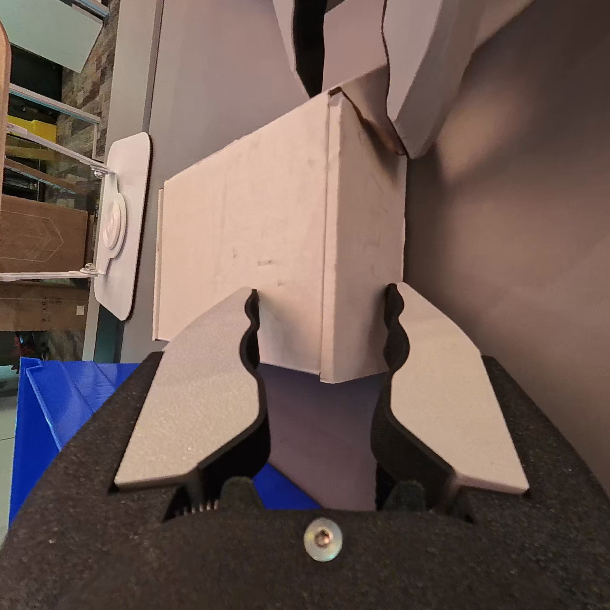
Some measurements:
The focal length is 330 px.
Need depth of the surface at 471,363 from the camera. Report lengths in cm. 8.5 centimeters.
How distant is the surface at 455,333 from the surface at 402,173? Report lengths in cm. 8.8 centimeters.
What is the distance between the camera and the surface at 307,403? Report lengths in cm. 19.6 centimeters.
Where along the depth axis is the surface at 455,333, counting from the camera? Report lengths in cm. 9.6 centimeters.
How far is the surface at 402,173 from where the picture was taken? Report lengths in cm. 14.9 centimeters.
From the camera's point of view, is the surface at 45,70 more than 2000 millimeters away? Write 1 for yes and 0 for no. 1
